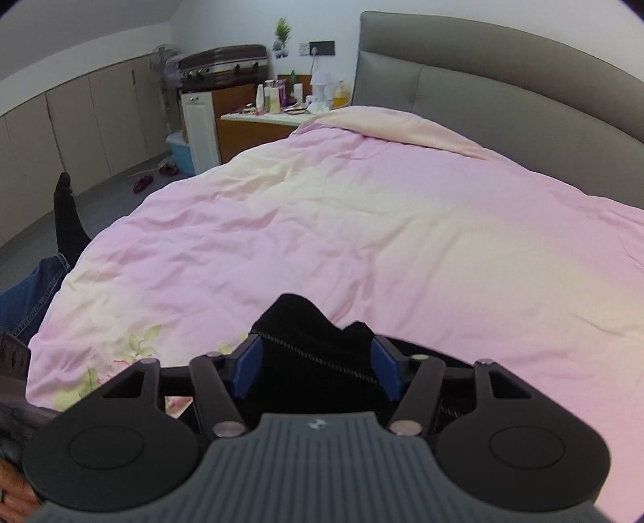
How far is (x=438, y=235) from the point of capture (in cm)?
43.4

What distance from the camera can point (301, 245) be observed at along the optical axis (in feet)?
1.35

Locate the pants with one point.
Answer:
(310, 342)

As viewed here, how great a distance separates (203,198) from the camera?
1.716 feet

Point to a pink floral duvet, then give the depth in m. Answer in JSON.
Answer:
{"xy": [362, 225], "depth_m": 0.444}

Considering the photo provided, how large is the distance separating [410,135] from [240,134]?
3.617ft

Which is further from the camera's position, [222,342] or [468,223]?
[468,223]

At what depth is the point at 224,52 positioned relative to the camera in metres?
1.39

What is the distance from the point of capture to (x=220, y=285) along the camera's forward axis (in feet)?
1.18

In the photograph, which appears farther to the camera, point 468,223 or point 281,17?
point 281,17

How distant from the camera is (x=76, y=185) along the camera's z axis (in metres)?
2.11

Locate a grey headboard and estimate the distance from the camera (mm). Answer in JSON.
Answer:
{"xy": [503, 81], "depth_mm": 732}

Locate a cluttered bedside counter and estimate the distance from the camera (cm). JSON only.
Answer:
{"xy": [282, 109], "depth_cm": 140.3}

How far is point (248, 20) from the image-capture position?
1.51 metres

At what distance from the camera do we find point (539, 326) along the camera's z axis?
11.99 inches

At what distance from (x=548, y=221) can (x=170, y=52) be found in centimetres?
308.3

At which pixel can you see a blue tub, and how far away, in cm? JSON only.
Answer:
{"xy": [181, 155], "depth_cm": 221.5}

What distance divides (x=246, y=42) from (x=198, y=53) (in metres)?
0.38

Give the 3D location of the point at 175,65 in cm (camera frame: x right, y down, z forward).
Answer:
(-119.9, -170.6, 184.7)

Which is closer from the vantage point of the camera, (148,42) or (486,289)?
(486,289)

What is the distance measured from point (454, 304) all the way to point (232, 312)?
262mm

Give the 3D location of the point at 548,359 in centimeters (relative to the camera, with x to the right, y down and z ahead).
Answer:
(27.1, 10.5, 27.0)
